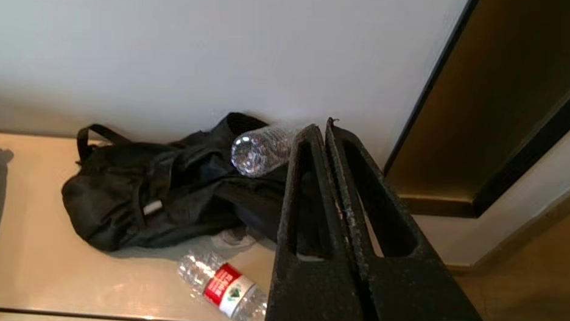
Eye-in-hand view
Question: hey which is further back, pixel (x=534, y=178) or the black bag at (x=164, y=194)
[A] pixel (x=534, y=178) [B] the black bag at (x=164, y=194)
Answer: [A]

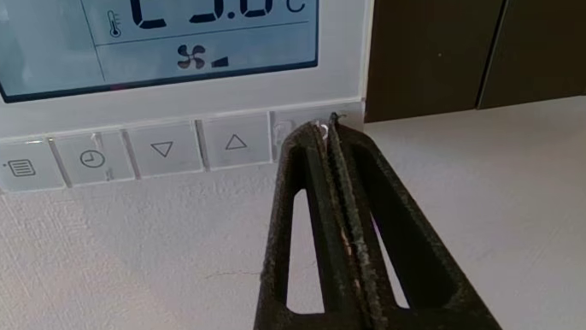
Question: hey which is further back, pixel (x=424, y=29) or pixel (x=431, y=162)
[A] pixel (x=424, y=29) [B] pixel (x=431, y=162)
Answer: [B]

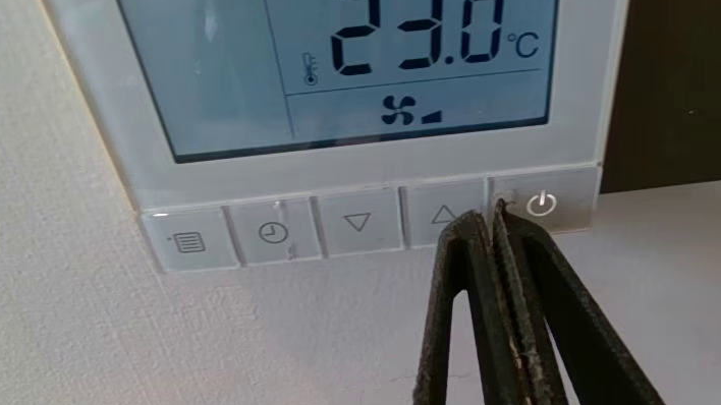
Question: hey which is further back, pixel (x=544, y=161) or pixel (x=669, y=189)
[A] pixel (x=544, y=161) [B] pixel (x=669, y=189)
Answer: [B]

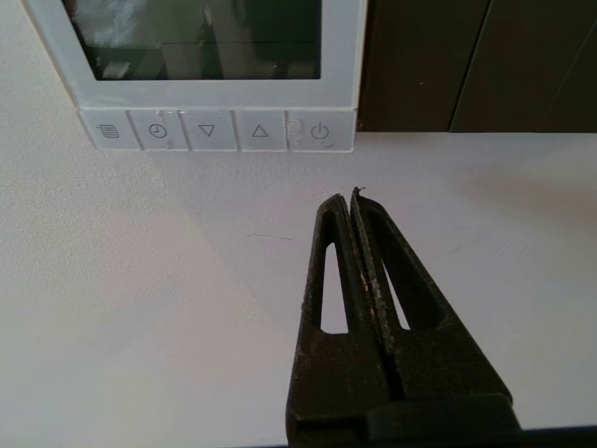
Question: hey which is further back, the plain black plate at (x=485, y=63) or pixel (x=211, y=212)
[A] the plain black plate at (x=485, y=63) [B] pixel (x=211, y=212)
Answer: [B]

